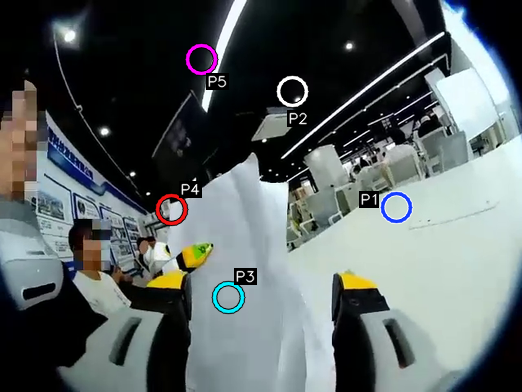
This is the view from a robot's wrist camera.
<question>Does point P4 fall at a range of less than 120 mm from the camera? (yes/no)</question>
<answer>No.</answer>
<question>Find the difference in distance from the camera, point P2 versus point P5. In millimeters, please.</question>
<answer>How much farther point P2 is than point P5 from the camera: 1259 mm.</answer>
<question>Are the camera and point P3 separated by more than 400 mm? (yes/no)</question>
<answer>No.</answer>
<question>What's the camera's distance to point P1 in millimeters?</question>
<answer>Point P1 is at a depth of 520 mm.</answer>
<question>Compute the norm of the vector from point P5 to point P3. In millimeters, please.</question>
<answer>As the crow flies, point P5 to point P3 is 2469 mm.</answer>
